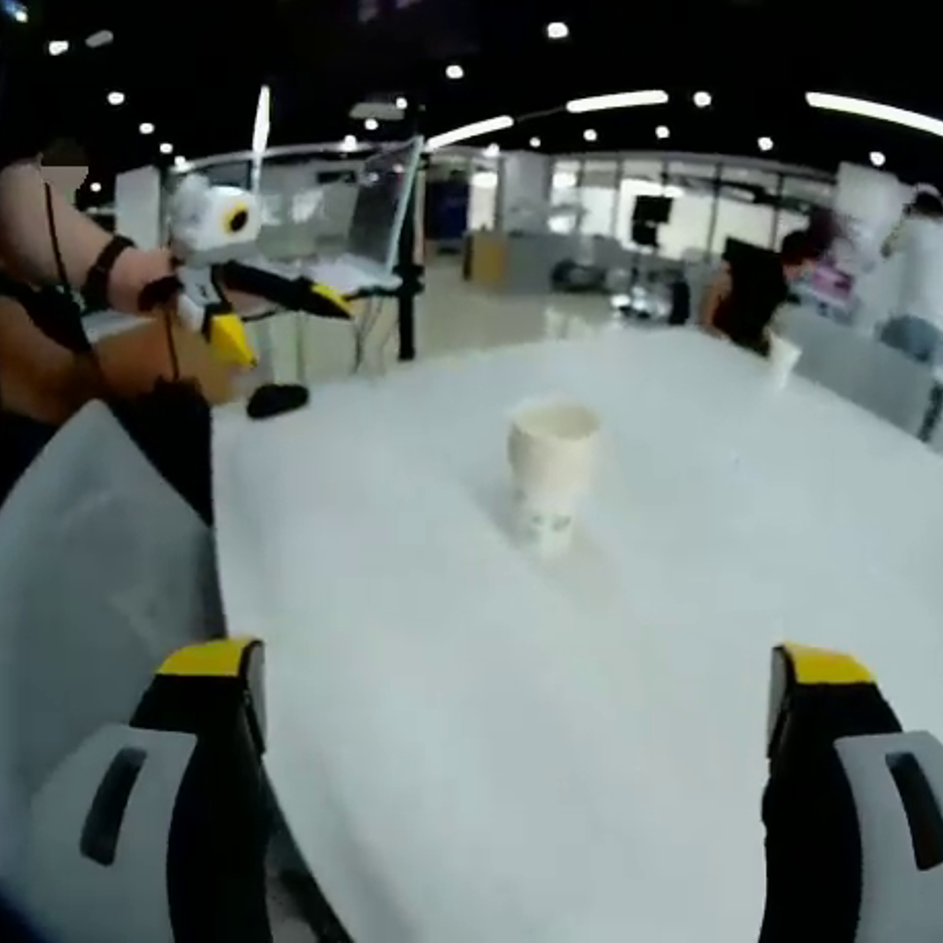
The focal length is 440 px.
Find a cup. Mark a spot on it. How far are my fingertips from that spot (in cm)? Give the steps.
Where the fingertips would meet: pixel (549, 634), depth ≈ 12.8 cm
Cup: pixel (553, 448), depth ≈ 31.4 cm
Ahead = object depth - fingertip depth = 31.4 - 12.8 = 18.6 cm
Right of the fingertips ≈ 1.8 cm
Down from the fingertips ≈ -6.1 cm
Total distance = √(ahead² + right² + down²) = √(18.6² + 1.8² + (-6.1)²) = 19.7 cm
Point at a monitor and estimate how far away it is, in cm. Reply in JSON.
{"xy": [389, 173], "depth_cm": 63.1}
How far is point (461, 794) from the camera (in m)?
0.19
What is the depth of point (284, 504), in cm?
39.5
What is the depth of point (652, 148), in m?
4.54
